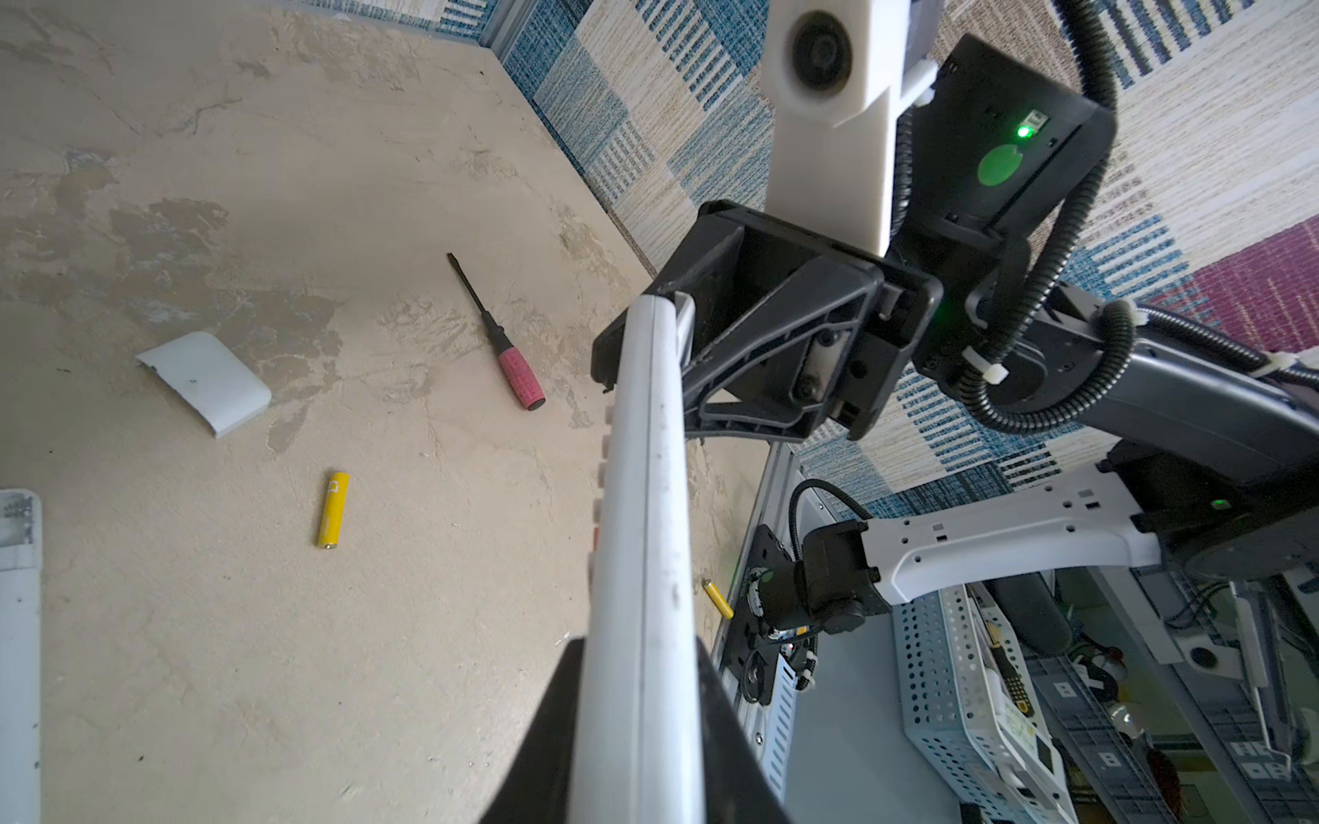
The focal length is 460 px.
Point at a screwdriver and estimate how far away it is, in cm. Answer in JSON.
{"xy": [515, 367], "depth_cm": 41.7}
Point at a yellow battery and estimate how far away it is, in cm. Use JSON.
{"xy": [336, 493], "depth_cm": 28.3}
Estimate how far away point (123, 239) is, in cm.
27.1
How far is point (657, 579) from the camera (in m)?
0.069
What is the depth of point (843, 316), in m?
0.155
